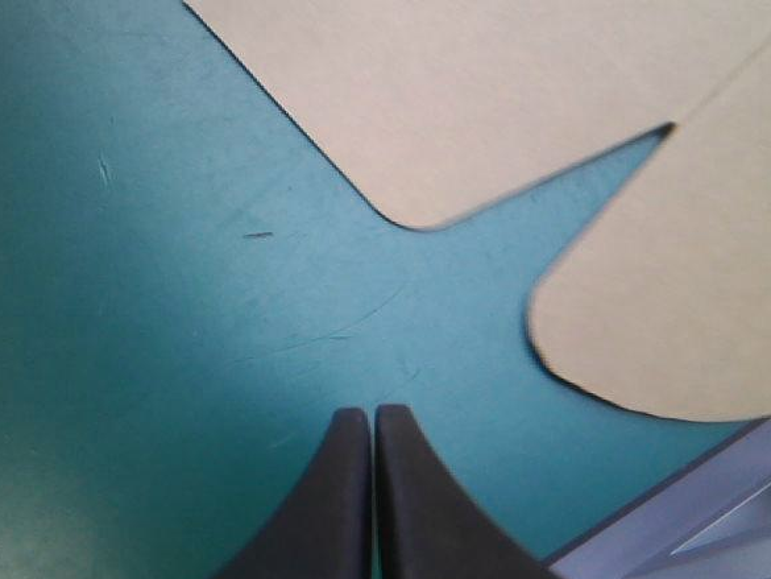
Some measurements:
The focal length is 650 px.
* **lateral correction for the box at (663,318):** 3.7in right.
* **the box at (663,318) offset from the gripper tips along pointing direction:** 3.6in.
